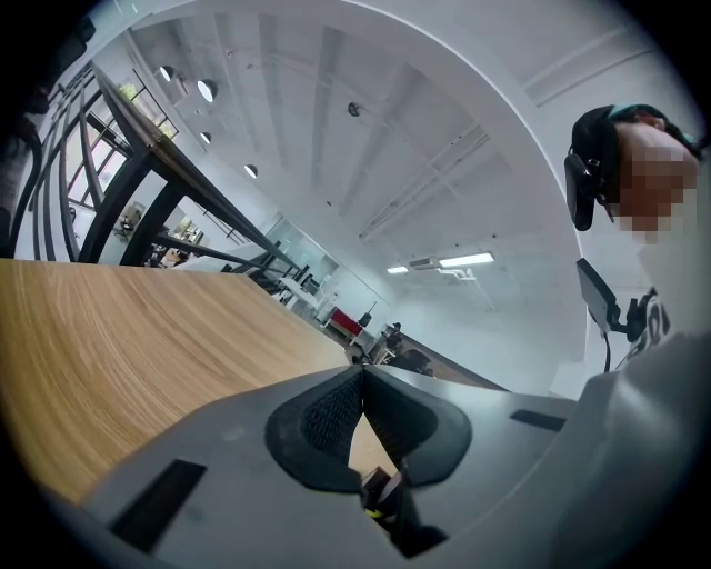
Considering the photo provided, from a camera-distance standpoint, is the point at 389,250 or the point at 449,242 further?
the point at 389,250

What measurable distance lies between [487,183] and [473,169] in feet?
0.88

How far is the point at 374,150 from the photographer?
2.59 metres

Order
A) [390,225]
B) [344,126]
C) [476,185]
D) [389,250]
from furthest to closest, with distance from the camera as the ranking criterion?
[389,250] → [390,225] → [344,126] → [476,185]

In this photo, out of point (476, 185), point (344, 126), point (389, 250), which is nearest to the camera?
point (476, 185)

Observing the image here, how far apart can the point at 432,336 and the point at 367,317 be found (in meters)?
1.89

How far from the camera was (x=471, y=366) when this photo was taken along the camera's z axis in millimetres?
2601

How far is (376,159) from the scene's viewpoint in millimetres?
2762

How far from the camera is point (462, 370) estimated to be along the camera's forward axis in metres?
2.70

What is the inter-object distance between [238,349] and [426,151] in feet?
9.71

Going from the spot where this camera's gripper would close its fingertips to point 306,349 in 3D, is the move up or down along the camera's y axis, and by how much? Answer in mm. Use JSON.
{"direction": "down", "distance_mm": 223}

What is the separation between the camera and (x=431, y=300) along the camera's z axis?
457.1cm

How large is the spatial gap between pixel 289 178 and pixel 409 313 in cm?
607.7

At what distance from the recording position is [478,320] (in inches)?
120.32

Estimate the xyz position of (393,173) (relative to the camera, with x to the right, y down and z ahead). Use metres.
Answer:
(0.638, -2.042, 2.803)

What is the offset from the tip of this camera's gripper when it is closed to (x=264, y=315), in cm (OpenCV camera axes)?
(-41.3, 8.4, 55.0)

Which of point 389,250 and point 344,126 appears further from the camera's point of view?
point 389,250

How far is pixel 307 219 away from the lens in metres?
5.47

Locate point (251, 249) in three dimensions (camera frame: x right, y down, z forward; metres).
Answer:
(-3.035, -0.942, 4.226)

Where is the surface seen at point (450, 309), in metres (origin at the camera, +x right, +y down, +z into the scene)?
(2.237, 0.656, 3.842)

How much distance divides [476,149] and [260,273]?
9.392ft

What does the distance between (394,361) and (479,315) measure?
2774 millimetres

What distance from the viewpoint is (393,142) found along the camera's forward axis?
2227 millimetres

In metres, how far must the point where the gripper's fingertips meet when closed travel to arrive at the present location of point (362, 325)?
4.84

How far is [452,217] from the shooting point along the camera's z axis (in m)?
2.70

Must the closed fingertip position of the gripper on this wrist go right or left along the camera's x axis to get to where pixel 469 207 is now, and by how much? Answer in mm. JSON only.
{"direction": "right", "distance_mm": 1737}
